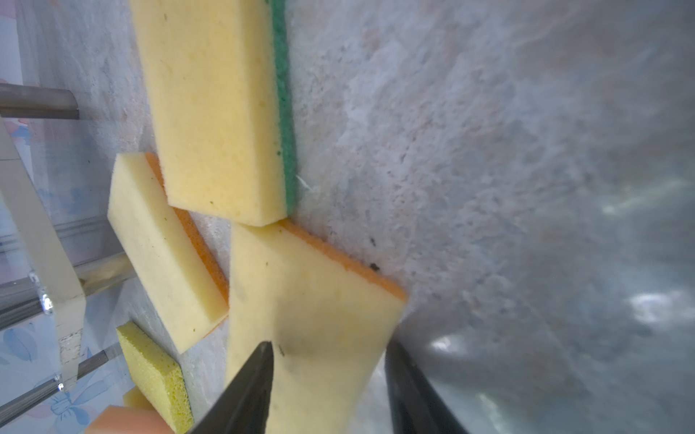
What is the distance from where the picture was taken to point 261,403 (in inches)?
3.13

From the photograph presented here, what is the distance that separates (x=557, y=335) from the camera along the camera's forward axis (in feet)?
0.213

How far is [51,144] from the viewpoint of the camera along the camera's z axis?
31.7cm

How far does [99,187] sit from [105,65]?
0.429 feet

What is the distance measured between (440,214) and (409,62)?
42 mm

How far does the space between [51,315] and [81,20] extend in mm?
199

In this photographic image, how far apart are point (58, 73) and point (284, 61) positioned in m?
0.294

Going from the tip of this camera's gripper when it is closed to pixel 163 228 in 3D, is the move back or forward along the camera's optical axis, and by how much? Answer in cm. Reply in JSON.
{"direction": "forward", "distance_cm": 5.0}

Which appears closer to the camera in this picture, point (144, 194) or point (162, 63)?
point (162, 63)

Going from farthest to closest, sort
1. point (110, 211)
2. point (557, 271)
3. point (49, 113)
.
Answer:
point (49, 113) → point (110, 211) → point (557, 271)

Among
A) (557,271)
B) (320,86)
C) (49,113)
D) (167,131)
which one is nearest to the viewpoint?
(557,271)

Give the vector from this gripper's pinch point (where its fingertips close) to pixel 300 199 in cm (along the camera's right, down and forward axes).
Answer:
(-1.1, -5.7, 0.9)

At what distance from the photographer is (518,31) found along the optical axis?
5.5 cm

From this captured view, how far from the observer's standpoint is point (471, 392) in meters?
0.082

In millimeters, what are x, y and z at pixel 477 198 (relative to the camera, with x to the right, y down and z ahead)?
(41, -5, 68)

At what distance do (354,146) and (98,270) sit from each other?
20.9cm

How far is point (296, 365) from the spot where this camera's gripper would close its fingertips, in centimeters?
1.4

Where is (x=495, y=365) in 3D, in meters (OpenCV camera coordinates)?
(0.052, 0.044, 0.076)

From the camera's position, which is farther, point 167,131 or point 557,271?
point 167,131

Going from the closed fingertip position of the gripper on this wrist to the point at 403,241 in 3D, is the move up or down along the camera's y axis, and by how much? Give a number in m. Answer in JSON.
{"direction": "up", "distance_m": 0.043}

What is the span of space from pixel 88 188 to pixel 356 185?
1.099 feet

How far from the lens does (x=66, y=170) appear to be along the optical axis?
307 millimetres

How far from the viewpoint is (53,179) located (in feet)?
1.180

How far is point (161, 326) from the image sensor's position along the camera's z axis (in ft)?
0.814

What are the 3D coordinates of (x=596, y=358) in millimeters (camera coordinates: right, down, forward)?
(68, 34, 62)

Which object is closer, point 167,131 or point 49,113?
point 167,131

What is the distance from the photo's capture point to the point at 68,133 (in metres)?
0.264
